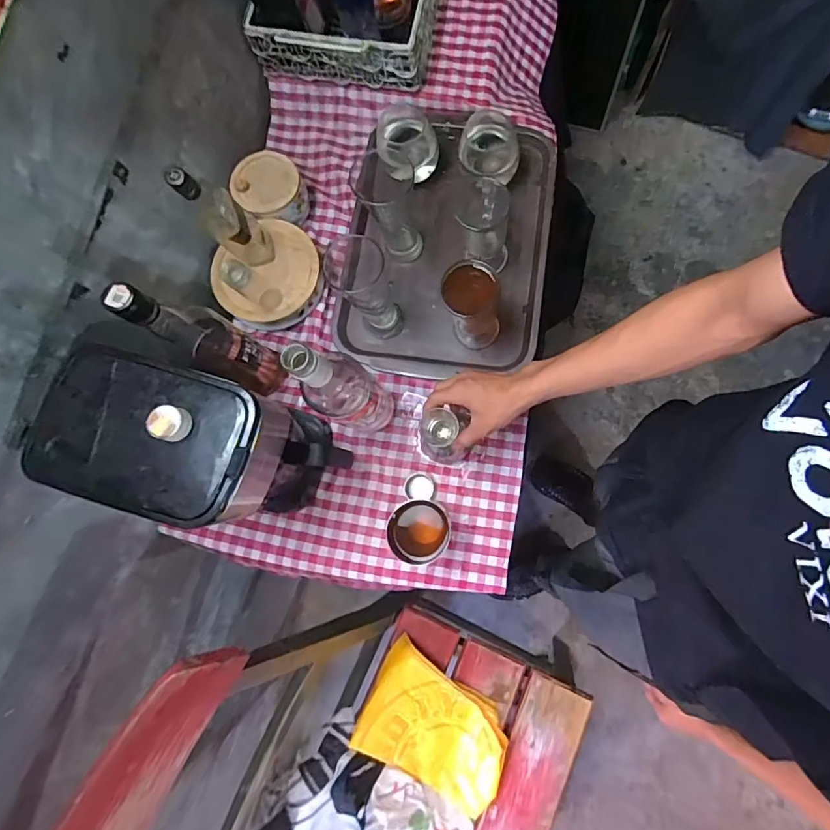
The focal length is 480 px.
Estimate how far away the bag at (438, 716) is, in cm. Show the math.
Edges: (371, 688), (503, 766)
Physical size ≈ 25.5 cm
Size in the image = √((503 - 371)² + (766 - 688)²) = 153 px
Depth = focal length · physical size / size in the image = 480 · 25.5 / 153 = 80.0 cm
